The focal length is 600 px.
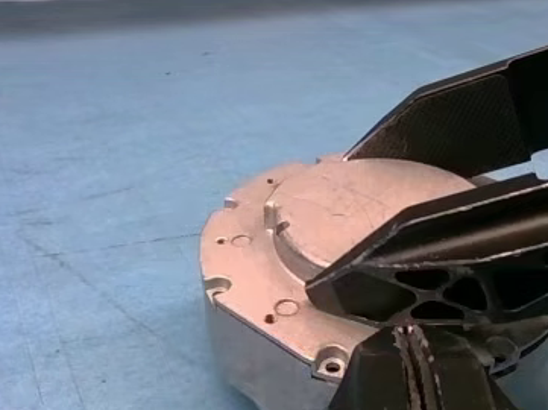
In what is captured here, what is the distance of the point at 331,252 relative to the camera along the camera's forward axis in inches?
5.09

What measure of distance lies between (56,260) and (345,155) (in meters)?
0.10

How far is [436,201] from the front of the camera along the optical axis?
0.357 ft

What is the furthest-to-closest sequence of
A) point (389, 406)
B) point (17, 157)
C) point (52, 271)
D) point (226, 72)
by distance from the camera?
1. point (226, 72)
2. point (17, 157)
3. point (52, 271)
4. point (389, 406)

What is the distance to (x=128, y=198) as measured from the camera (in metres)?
0.24

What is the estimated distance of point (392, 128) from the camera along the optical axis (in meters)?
0.16

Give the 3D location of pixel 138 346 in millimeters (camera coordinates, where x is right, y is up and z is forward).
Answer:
(-37, -39, 168)

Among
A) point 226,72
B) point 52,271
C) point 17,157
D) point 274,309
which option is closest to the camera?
point 274,309

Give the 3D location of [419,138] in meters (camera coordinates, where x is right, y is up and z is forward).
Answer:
(0.038, 0.017, 0.156)

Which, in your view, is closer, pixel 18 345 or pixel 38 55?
pixel 18 345

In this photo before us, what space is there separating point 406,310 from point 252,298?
0.04 meters

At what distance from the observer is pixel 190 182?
9.95 inches

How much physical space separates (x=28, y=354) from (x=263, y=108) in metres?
0.19

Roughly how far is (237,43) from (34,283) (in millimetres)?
271

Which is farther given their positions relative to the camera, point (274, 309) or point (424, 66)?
point (424, 66)

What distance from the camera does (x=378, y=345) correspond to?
0.09 metres

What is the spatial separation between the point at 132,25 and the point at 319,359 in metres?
0.39

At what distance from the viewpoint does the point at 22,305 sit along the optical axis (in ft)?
0.61

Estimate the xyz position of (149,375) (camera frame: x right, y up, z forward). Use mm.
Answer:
(-32, -45, 158)

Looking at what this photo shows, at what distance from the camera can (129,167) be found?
0.869 ft

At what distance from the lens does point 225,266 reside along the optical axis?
0.463ft

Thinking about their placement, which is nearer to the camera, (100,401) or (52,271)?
(100,401)
